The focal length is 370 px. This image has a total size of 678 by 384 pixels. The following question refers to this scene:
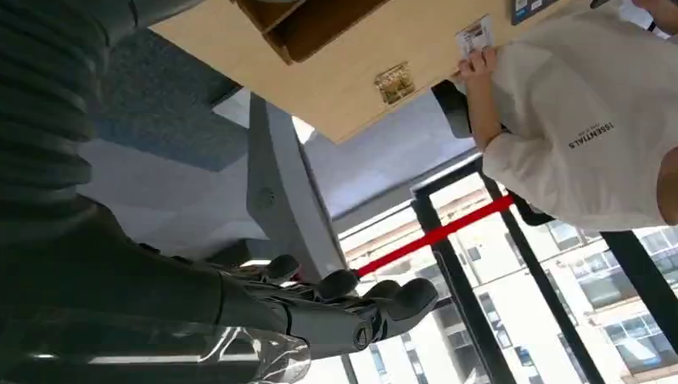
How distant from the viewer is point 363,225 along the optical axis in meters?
3.544

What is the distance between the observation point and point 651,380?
2397 millimetres

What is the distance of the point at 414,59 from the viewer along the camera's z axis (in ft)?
1.886

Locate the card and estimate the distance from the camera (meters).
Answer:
(473,35), 0.572 meters

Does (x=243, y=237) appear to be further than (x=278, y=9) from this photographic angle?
Yes

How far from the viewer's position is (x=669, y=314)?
232.5 centimetres

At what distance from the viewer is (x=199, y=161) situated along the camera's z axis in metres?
1.959

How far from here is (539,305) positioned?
2.838 m

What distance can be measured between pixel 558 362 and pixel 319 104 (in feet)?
9.920

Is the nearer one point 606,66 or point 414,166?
point 606,66

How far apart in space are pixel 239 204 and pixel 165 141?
0.963 meters

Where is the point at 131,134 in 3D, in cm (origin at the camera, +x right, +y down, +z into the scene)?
(-90.0, -24.9, 159.2)

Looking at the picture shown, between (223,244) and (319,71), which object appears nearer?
(319,71)

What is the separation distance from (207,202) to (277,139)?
1134 millimetres

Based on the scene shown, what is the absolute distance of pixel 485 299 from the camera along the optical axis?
3.031 metres

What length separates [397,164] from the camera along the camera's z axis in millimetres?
3031

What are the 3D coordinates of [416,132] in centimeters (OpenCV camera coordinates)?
(55.6, -42.4, 264.7)

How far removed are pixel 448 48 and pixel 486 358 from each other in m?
2.963
